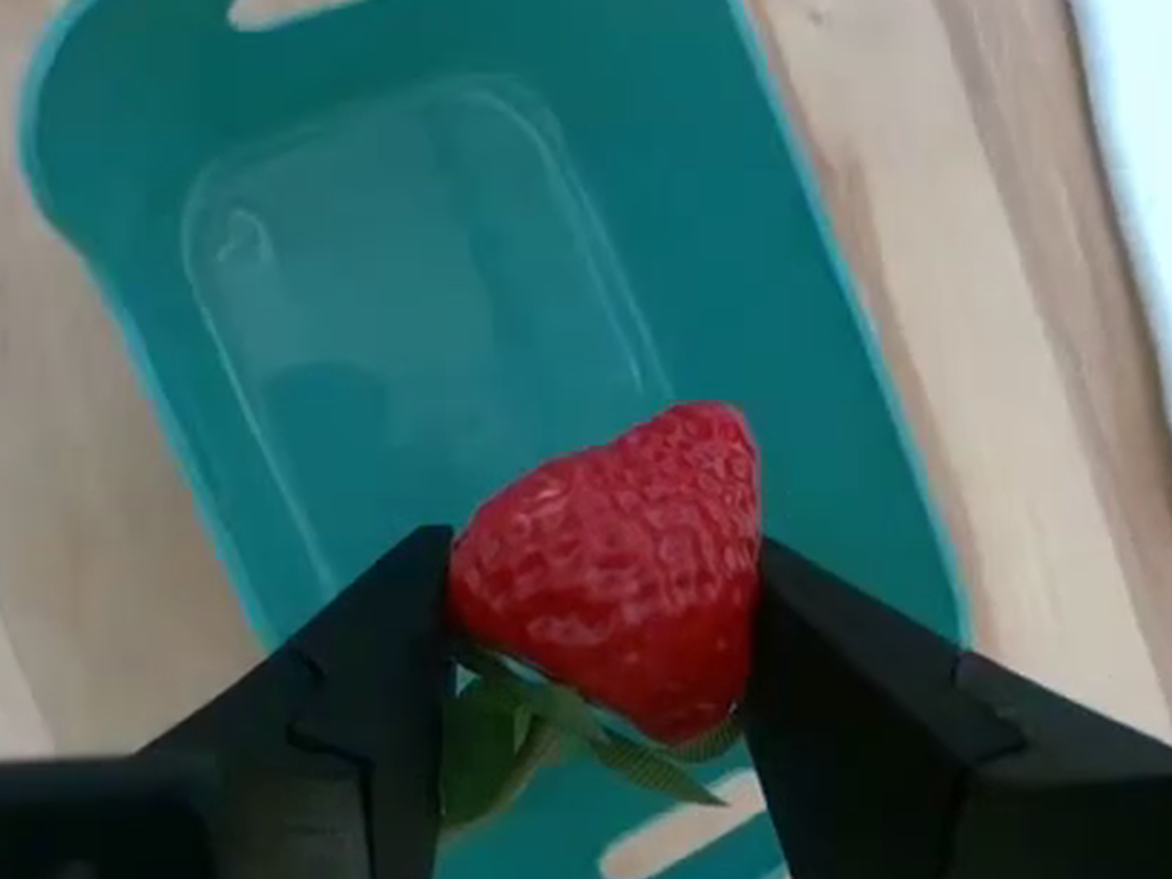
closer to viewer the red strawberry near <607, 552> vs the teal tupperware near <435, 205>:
The red strawberry.
